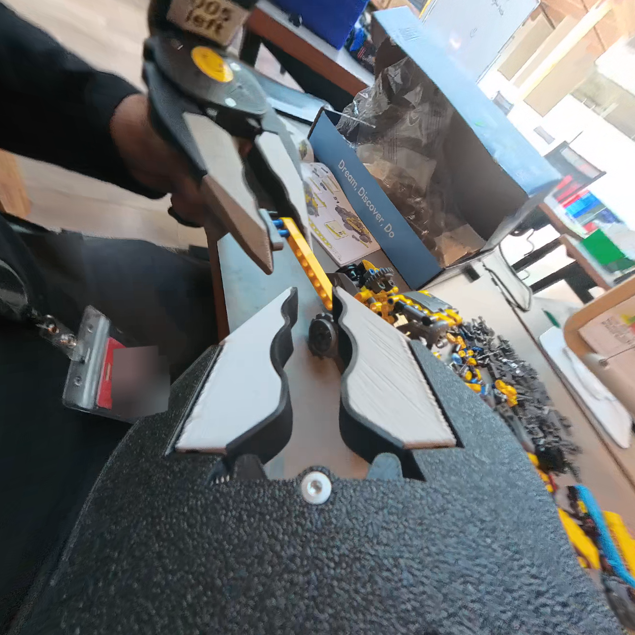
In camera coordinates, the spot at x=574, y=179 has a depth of 210 centimetres.
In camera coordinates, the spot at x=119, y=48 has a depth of 155 centimetres.
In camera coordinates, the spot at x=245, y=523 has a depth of 5 centimetres.
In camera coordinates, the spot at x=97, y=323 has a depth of 18 centimetres.
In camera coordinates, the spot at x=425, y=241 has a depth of 37 centimetres.
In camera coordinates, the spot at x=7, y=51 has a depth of 17 centimetres.
